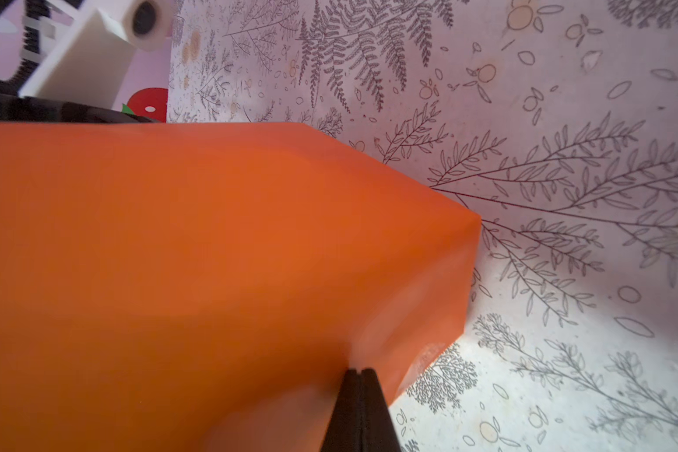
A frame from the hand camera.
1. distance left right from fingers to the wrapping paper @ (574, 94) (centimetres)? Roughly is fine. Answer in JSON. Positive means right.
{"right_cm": 9}
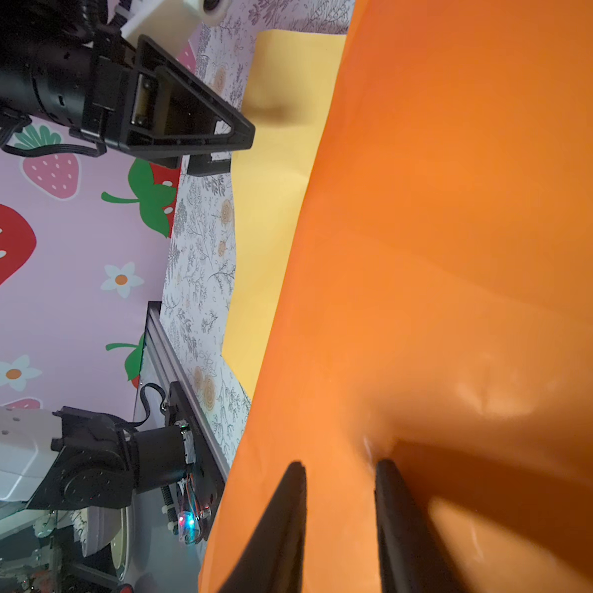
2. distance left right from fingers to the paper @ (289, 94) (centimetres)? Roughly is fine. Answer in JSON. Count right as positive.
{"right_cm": -4}
